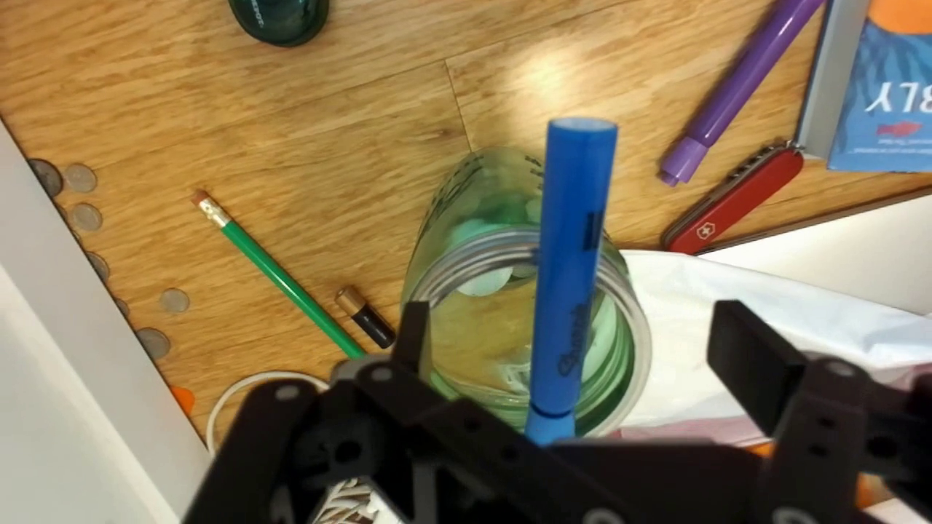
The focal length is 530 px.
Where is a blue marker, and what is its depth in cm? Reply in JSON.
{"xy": [571, 276], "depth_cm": 15.2}
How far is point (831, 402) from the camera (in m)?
0.10
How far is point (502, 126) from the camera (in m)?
0.31
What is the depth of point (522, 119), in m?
0.31
